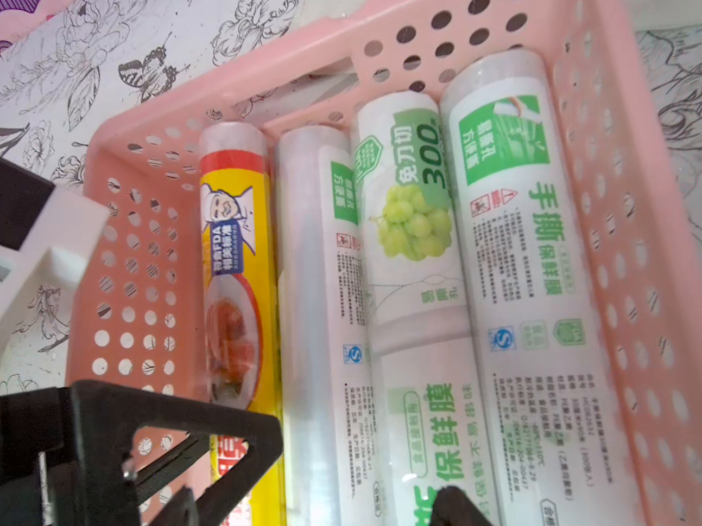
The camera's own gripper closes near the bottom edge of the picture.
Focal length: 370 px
the move, not forward, that aims the claw at the basket at column 421, row 29, in cm? Digits only. Use signs: + is right and up.
(+4.4, +11.6)
What's the approach distance from the fingertips to the basket at column 421, row 29, in cm? Digits only.
13.0
Q: in the gripper's frame, how should the end effector translate to align with the green label at column 500, row 130, in cm? Digits only. Positive means right and up.
(+7.8, +7.9)
Is the gripper going to be short of the green label at column 500, row 130 even after moving 7.8 cm in the direction it points?
yes
